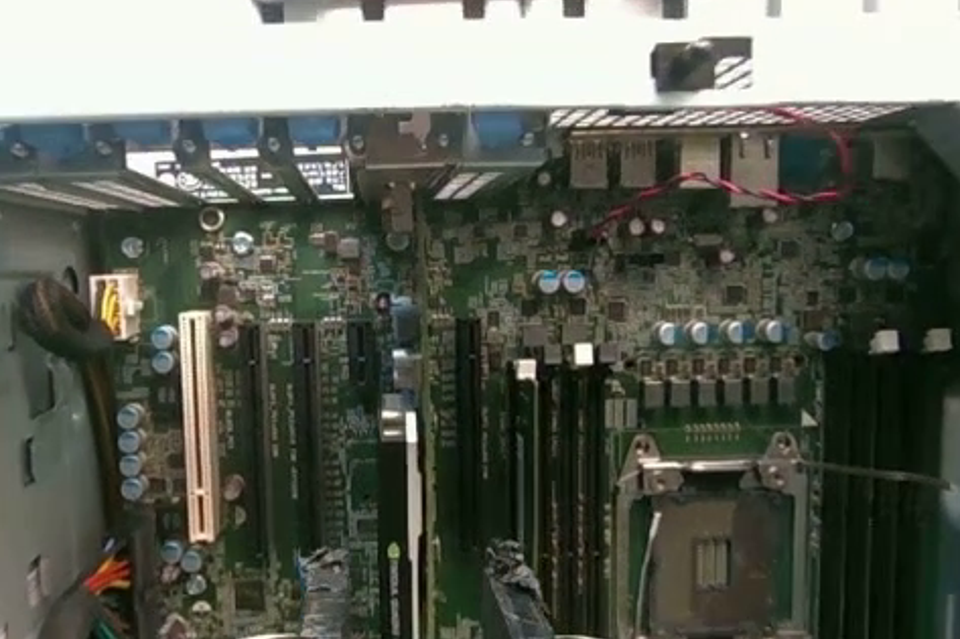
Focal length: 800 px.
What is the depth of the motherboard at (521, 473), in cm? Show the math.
Physical size: about 29.2 cm
Edge pixels: (159, 533), (900, 411)
Size in the image = sqrt((900 - 159)^2 + (533 - 411)^2) = 751 px
Depth = focal length * physical size / size in the image = 800 * 29.2 / 751 = 31.1 cm
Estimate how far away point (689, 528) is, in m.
0.31
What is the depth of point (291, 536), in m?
0.31
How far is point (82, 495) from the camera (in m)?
0.29
